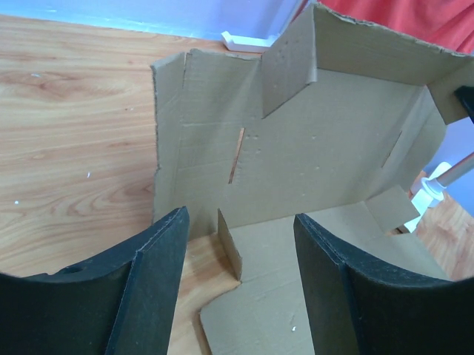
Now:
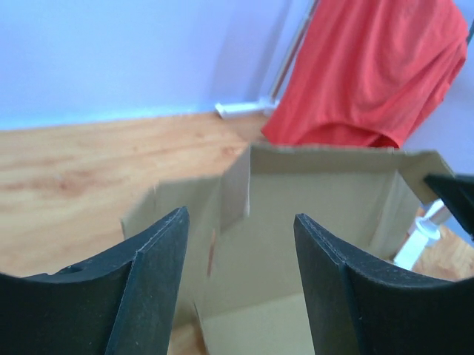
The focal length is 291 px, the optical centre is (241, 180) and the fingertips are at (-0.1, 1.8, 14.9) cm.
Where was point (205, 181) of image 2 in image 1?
[241, 60]
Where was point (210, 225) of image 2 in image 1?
[240, 121]
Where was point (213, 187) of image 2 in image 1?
[249, 70]
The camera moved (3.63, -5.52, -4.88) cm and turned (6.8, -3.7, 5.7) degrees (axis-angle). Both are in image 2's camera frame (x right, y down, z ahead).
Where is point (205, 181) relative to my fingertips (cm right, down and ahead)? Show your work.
In image 1: (241, 60)
Lens distortion: small
Without the rotation = (241, 60) rotated by (-6.8, 3.7, -5.7) degrees = (250, 98)
Parallax in y = 98 - 181 = -83 px
Pixels from centre = 98 - 180 = -82 px
Depth = (focal length * move down - pixels from centre * move ahead) / parallax = (291 * (-5.52) - (-82) * (-4.88)) / (-83) = (-1606.32 - 400.16) / (-83) = -2006.48 / (-83) = 24.2 cm
Right of the camera = (x - centre x) * depth / focal length = (205 - 241) * 24.2 / 291 = -3.0 cm
Down from the camera = (y - centre y) * depth / focal length = (181 - 180) * 24.2 / 291 = 0.1 cm
Offset = (right, down, depth) - fingertips = (-3.0, 0.1, 24.2) - (-0.1, 1.8, 14.9) = (-2.9, -1.7, 9.3) cm
If I closed now, would that point be between the fingertips? no
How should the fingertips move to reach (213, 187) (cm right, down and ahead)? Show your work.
In image 1: (249, 70)
Lens distortion: small
Without the rotation = (249, 70) rotated by (-6.8, 3.7, -5.7) degrees = (258, 107)
Parallax in y = 107 - 187 = -80 px
Pixels from centre = 107 - 180 = -73 px
Depth = (focal length * move down - pixels from centre * move ahead) / parallax = (291 * (-5.52) - (-73) * (-4.88)) / (-80) = (-1606.32 - 356.24) / (-80) = -1962.56 / (-80) = 24.5 cm
Right of the camera = (x - centre x) * depth / focal length = (213 - 241) * 24.5 / 291 = -2.4 cm
Down from the camera = (y - centre y) * depth / focal length = (187 - 180) * 24.5 / 291 = 0.6 cm
Offset = (right, down, depth) - fingertips = (-2.4, 0.6, 24.5) - (-0.1, 1.8, 14.9) = (-2.3, -1.2, 9.6) cm
If I closed now, would that point be between the fingertips? no
